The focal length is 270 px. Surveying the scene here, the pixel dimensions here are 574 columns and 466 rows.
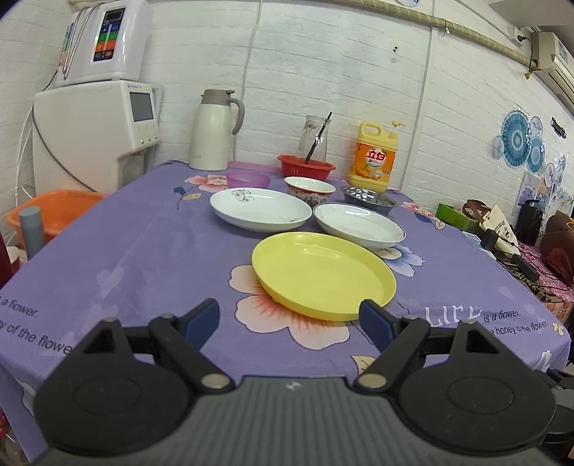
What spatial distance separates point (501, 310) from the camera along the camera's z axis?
0.980 ft

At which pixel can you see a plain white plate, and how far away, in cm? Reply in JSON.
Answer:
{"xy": [358, 225], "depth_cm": 51.9}

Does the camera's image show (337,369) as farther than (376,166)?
No

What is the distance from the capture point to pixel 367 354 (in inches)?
8.84

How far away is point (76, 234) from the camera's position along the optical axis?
0.305 meters

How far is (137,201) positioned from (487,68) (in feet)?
4.817

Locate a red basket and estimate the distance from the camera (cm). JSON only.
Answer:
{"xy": [306, 166], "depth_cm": 76.1}

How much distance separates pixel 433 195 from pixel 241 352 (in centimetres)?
112.2

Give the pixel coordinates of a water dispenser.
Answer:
(93, 132)

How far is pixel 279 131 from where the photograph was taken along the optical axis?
35.10 inches

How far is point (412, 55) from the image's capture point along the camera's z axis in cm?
80.1

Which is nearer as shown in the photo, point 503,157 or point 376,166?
point 376,166

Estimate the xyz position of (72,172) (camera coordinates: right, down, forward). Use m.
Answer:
(-0.707, -0.208, 0.606)

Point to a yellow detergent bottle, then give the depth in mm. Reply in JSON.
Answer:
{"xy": [372, 155], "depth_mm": 851}

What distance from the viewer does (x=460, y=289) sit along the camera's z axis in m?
0.365

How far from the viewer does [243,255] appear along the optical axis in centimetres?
35.7

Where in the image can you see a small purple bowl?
[248,178]

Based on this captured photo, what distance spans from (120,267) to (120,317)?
8.8 cm

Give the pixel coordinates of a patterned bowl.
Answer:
[309,188]

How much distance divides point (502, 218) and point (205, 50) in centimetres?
137.6

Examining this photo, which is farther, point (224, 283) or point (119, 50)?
point (119, 50)

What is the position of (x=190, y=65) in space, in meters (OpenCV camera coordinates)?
(-0.369, -0.604, 0.739)

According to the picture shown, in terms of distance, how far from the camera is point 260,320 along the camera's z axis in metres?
0.251
